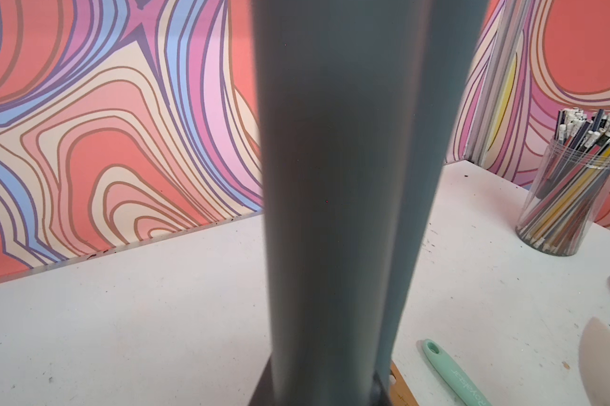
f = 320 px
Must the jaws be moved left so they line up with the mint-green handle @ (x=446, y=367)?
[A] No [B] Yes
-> [A] No
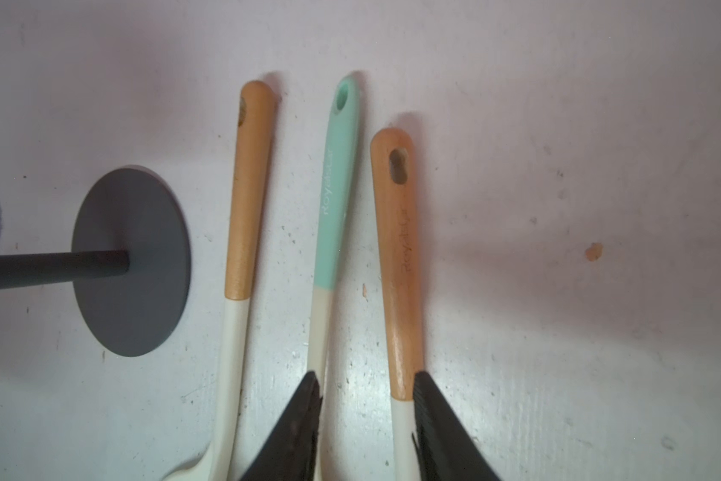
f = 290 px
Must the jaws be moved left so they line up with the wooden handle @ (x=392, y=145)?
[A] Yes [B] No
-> [B] No
